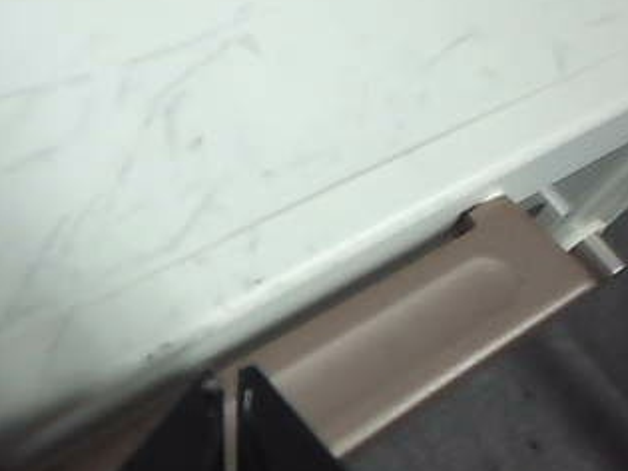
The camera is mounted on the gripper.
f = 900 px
The range from the camera to the point at column 106, row 202 is 15.5 cm.
The range from the camera to the point at column 22, row 232 is 14.7 cm.
The range from the camera to the point at column 294, row 98 is 18.2 cm.
